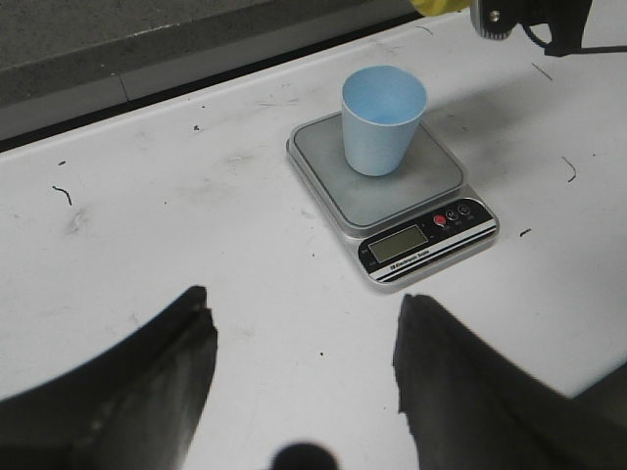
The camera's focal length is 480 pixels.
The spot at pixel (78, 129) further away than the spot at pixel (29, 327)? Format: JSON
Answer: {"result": true}
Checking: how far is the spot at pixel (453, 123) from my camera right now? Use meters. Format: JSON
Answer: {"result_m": 0.569}
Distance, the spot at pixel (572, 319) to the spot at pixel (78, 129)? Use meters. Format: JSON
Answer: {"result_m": 0.544}
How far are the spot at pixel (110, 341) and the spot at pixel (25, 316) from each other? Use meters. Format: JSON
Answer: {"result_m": 0.080}
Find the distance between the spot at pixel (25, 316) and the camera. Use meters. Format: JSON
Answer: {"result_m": 0.419}
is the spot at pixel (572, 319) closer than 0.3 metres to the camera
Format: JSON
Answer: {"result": false}
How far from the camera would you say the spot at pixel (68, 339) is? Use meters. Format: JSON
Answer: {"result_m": 0.408}
